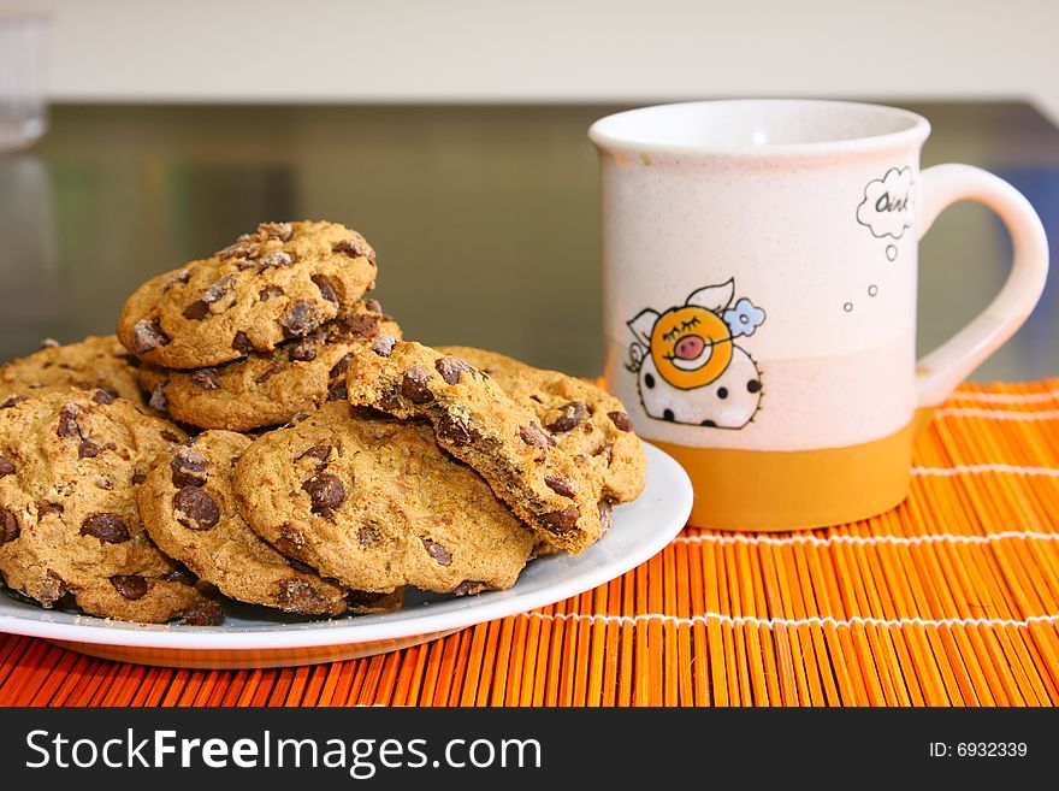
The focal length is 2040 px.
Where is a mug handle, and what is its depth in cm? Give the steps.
Location: (1012, 290)
Edges: (935, 406), (993, 175)
Size in the image = sqrt((993 - 935)^2 + (406 - 175)^2) = 238 px
True size ≈ 6.1 cm
Depth = focal length * true size / size in the image = 2040 * 6.1 / 238 = 52.3 cm
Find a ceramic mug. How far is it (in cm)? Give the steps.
Location: (787, 299)
Edges: (747, 100), (830, 523)
Size in the image = sqrt((830 - 747)^2 + (523 - 100)^2) = 431 px
True size ≈ 10.5 cm
Depth = focal length * true size / size in the image = 2040 * 10.5 / 431 = 49.7 cm
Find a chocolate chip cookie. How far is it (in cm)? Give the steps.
Location: (378, 505)
Edges: (241, 459), (527, 555)
Size in the image = sqrt((527 - 241)^2 + (555 - 459)^2) = 302 px
True size ≈ 6.4 cm
Depth = focal length * true size / size in the image = 2040 * 6.4 / 302 = 43.2 cm
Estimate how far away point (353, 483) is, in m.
0.43
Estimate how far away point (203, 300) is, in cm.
45.8
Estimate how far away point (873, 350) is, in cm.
49.9
